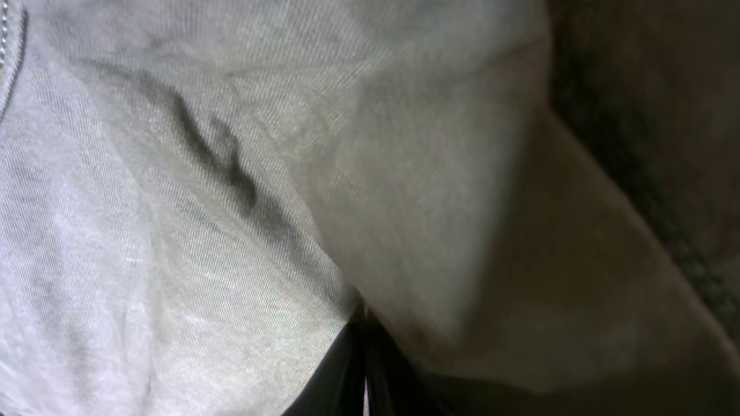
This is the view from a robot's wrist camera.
Q: In this picture, how far from the camera is pixel (345, 355)?
(A) 5.5 inches
(B) 2.9 inches
A: B
Q: Depth estimate for pixel (343, 336), please.
(A) 3.2 inches
(B) 6.5 inches
A: A
